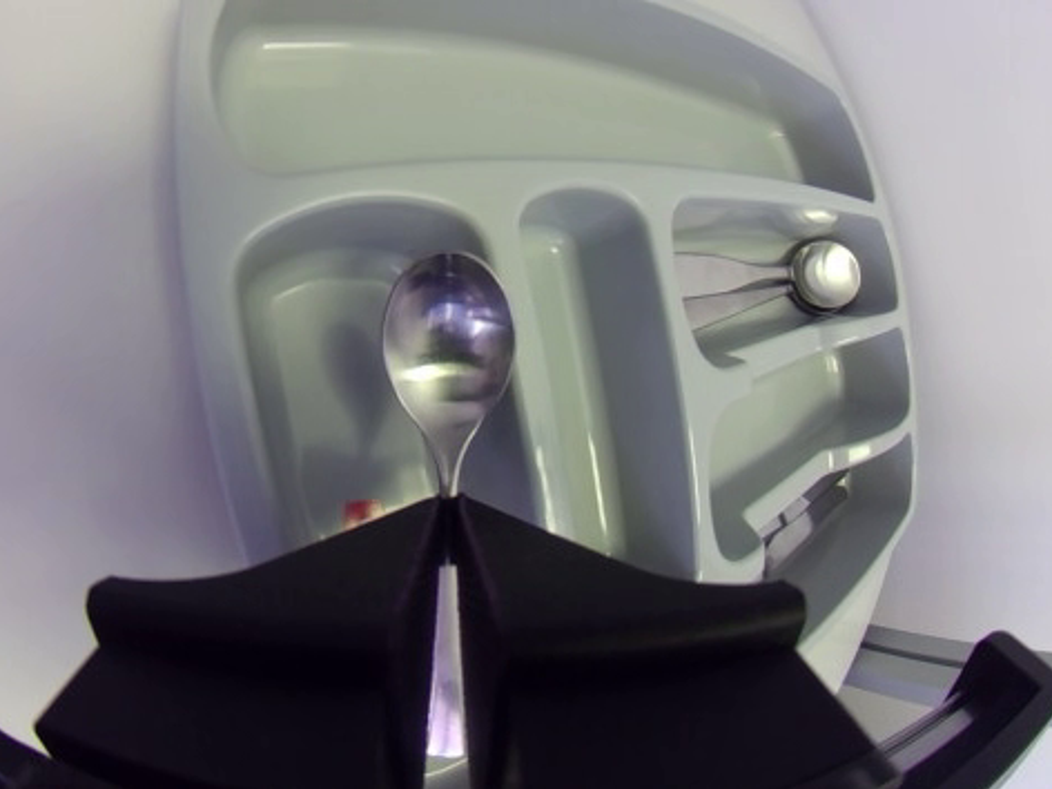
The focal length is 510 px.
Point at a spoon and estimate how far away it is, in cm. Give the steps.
Position in the image: (446, 355)
Edges: (388, 374), (511, 374)
Apparent size = 511 - 388 = 123 px
Physical size: about 2.4 cm
Depth = focal length * physical size / apparent size = 510 * 2.4 / 123 = 10.0 cm
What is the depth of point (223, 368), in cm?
9.6
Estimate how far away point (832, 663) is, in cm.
28.1
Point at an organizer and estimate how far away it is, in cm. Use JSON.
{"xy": [244, 446], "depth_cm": 9.8}
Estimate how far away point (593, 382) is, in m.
0.15
